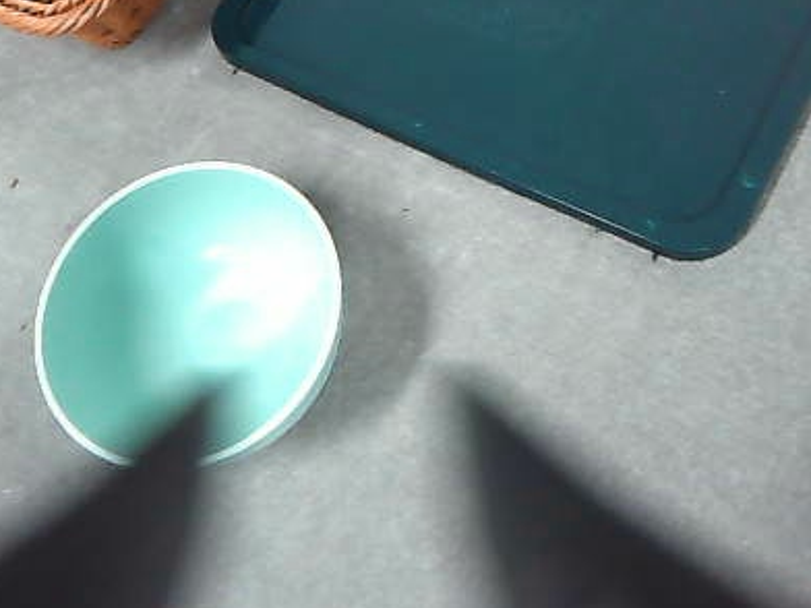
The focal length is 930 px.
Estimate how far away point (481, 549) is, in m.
0.094
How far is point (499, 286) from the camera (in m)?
0.379
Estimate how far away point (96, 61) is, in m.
0.489
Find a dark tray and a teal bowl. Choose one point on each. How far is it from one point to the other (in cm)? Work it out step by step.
Dark tray: at (613, 50), depth: about 41.1 cm
Teal bowl: at (195, 288), depth: about 40.7 cm
Difference across the image: about 21.1 cm
Depth difference = 41.1 - 40.7 = 0.4 cm
Total distance = sqrt(difference across the image^2 + depth difference^2) = sqrt(21.1^2 + 0.4^2) = 21.1 cm
